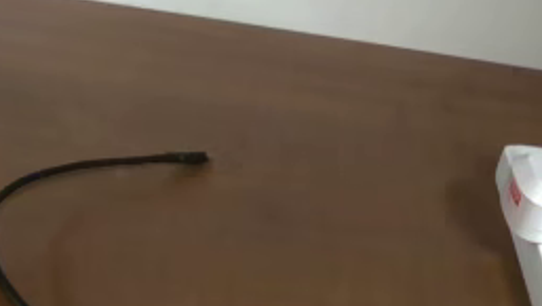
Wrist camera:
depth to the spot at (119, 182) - 15.9 in.
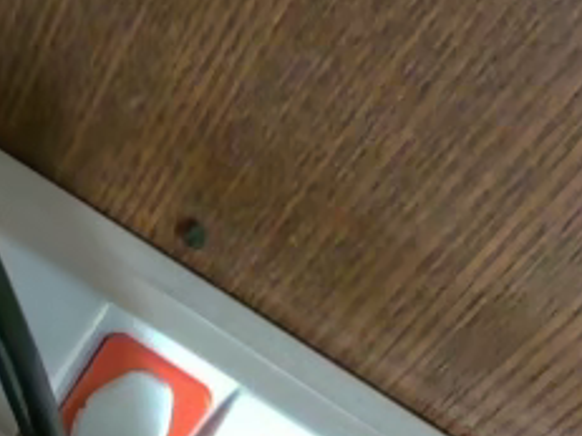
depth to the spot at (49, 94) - 4.2 in.
